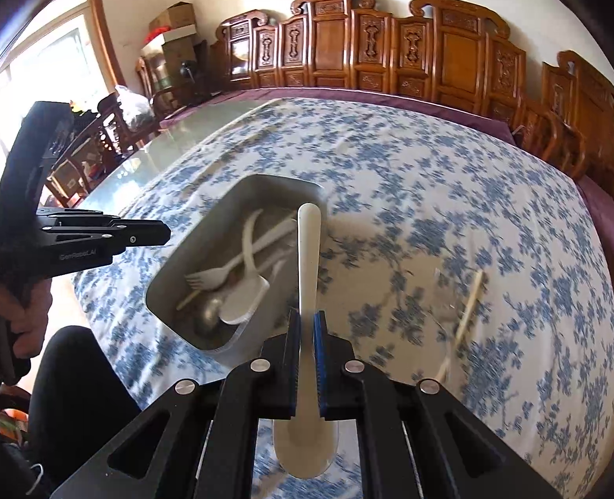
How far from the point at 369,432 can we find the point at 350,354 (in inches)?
1.64

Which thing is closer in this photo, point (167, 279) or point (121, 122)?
point (167, 279)

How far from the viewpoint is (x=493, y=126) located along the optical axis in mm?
733

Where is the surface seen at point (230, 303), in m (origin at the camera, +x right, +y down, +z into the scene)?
(-0.072, 0.051, 0.217)

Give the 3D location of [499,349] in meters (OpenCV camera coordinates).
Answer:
(0.194, 0.098, 0.170)

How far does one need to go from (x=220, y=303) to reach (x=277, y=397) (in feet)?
0.645

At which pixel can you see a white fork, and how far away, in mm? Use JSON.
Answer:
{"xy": [207, 279], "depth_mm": 250}

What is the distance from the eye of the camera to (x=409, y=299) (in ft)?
0.734

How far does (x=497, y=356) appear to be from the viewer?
0.546ft

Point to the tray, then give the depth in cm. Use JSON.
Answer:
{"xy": [179, 278], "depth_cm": 24.2}

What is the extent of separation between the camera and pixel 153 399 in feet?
0.585

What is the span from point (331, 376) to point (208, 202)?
0.359 m

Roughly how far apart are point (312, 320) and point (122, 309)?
0.964ft

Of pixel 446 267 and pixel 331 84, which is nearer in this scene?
pixel 446 267

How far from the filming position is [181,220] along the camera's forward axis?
1.148ft

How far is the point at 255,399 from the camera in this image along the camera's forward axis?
0.211 feet

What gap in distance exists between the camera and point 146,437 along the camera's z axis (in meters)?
0.041

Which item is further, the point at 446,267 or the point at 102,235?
the point at 446,267

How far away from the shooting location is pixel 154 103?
1.241m

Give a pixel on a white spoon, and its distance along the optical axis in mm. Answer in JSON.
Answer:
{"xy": [309, 245], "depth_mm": 137}

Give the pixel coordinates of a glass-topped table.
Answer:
[178,151]
